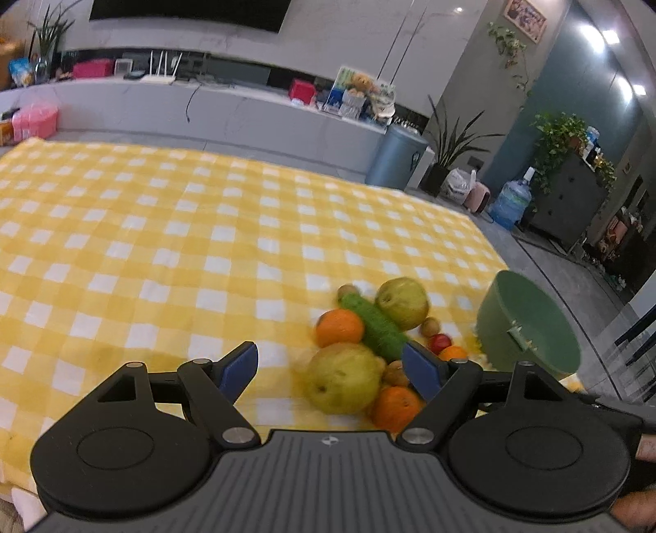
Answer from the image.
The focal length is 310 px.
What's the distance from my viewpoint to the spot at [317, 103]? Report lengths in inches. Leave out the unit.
65.2

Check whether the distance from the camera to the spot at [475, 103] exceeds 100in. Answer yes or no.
No

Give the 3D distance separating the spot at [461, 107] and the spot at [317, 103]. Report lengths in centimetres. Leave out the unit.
106.8

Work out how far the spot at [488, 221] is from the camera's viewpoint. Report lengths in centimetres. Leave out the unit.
219.5

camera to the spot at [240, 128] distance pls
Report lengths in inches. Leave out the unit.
58.9

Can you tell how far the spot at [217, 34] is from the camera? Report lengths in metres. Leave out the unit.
1.268

